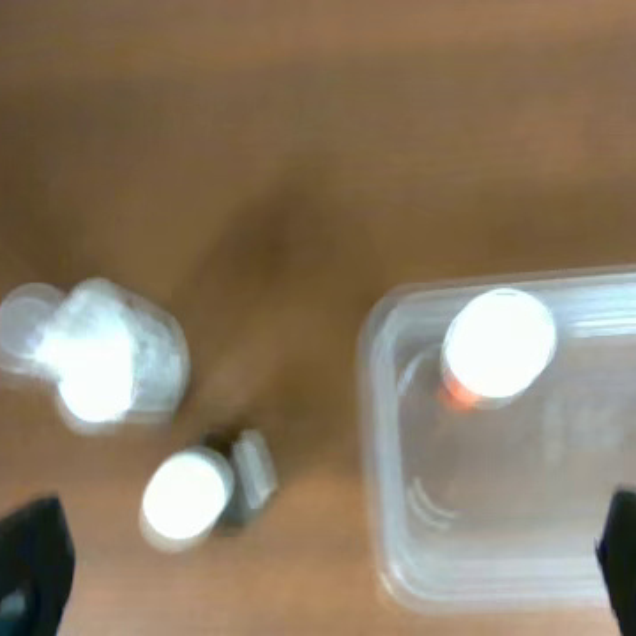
Operator: What is the projected distance from the fingertips to the white cap at pixel <500, 343> along the approach direction? No need to be exact.
Robot: approx. 11 cm
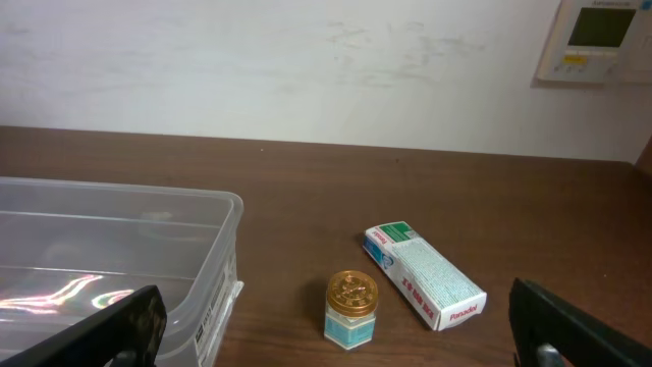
Operator: What is the projected distance from the fingertips to the small gold-lidded jar along the approach direction? No need to be exact.
Robot: approx. 12 cm
